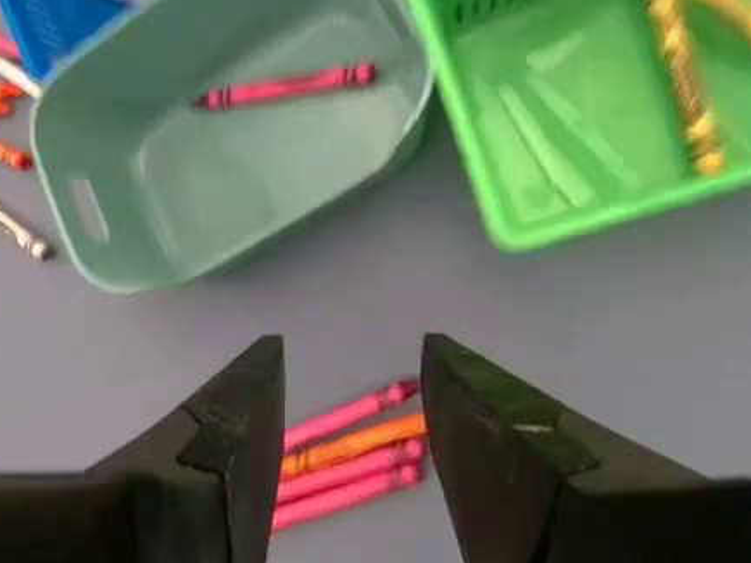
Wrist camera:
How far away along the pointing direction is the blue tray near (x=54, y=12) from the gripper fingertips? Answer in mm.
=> Approximately 203 mm.
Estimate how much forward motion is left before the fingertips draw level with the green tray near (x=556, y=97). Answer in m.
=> Approximately 0.139 m.
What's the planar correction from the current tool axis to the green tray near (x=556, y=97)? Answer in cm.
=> Right 9.1 cm and up 4.1 cm.
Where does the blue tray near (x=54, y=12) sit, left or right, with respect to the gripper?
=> Left.
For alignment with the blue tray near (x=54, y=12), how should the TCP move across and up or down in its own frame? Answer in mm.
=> Left 132 mm and up 76 mm.
